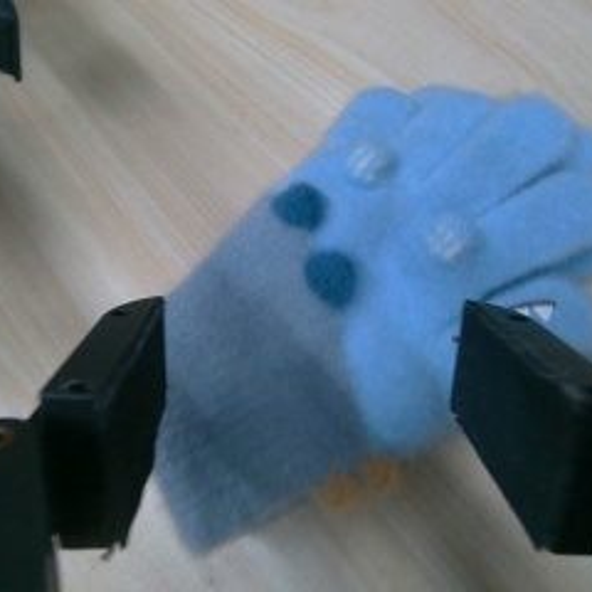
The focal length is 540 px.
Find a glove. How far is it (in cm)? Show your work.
Position in the image: (403, 321)
Opposite edges: (305, 162), (439, 434)
Size in pixels = √((439 - 305)² + (434 - 162)²) = 303 px
Actual size ≈ 7.7 cm
Distance from the camera = focal length · actual size / size in pixels = 540 · 7.7 / 303 = 13.7 cm
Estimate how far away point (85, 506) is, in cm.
6.9
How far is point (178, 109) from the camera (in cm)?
18.9
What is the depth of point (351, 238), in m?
0.140
